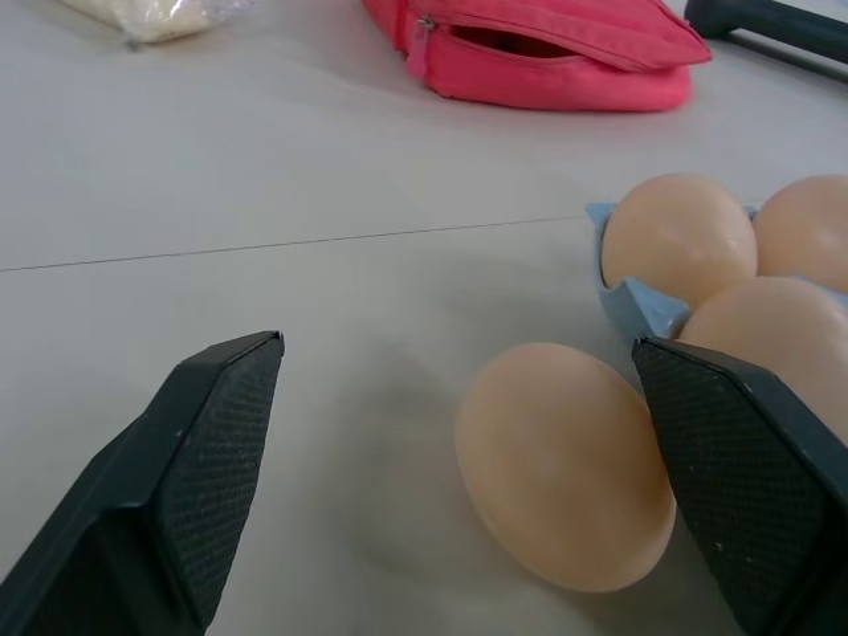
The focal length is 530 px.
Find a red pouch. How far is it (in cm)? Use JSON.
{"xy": [531, 53], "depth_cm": 26.6}
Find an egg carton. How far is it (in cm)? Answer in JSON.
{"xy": [640, 310], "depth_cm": 12.8}
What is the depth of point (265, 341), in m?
0.094
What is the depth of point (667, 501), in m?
0.093
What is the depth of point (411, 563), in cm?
10.5
